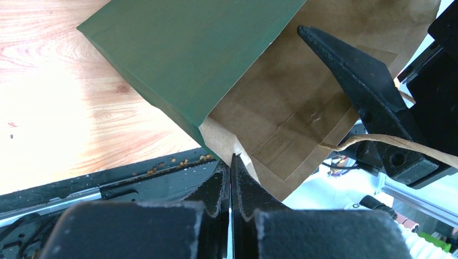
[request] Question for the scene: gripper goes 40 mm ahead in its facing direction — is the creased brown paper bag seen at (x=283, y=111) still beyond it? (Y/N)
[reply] Y
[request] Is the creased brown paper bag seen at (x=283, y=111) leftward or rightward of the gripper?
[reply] right
